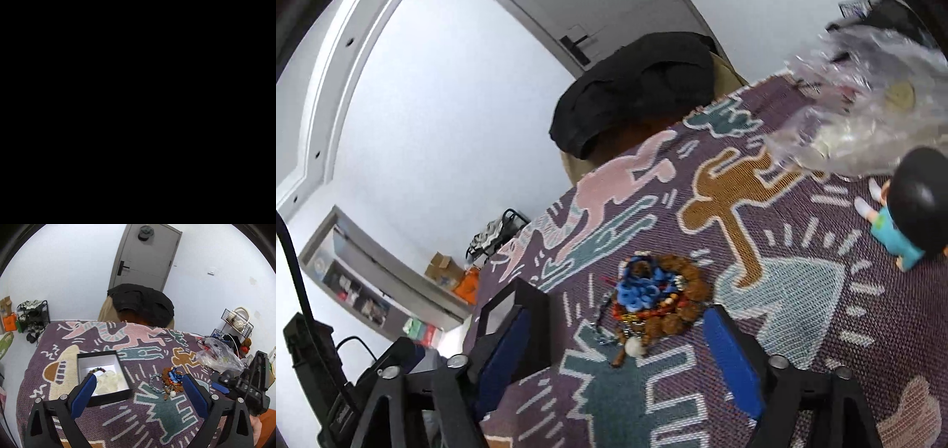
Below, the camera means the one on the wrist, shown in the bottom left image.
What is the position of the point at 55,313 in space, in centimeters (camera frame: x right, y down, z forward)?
(-139.2, -51.0, 130.4)

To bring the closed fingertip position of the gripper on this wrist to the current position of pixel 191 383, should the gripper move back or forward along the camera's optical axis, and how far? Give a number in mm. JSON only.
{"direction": "back", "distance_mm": 41}

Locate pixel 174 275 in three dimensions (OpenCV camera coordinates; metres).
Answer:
(0.545, -1.051, 1.315)

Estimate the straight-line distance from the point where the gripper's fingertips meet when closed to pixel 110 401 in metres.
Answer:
0.136

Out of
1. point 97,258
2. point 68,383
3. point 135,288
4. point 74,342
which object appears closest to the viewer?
point 68,383

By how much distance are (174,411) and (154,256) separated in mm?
1800

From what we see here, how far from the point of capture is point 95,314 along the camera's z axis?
5.278 ft

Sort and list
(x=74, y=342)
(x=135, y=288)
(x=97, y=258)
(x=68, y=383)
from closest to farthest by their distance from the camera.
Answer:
(x=68, y=383), (x=74, y=342), (x=135, y=288), (x=97, y=258)

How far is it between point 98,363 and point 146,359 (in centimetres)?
16.4

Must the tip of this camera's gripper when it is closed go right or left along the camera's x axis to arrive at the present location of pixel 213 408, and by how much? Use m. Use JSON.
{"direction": "right", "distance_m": 0.055}

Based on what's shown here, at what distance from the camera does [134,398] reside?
241 millimetres

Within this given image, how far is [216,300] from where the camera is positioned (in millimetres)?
761

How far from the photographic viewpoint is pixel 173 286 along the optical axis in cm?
136.6

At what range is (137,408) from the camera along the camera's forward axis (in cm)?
22.0

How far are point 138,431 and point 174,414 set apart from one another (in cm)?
10.4

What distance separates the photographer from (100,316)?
0.659 meters

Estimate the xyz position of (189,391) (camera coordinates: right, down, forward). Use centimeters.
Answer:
(5.1, 4.9, 9.1)

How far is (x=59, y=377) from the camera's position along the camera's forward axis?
21.5 centimetres

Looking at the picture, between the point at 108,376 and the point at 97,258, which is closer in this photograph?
the point at 108,376

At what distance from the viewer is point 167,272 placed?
142.6 centimetres

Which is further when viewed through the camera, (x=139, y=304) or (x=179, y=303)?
(x=179, y=303)

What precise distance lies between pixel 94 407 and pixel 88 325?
32.0cm

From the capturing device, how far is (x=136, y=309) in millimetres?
629

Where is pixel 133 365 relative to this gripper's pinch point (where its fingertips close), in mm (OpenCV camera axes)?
(-17, 33, 193)

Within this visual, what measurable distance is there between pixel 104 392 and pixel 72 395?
0.517 ft

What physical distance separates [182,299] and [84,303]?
142.3 centimetres
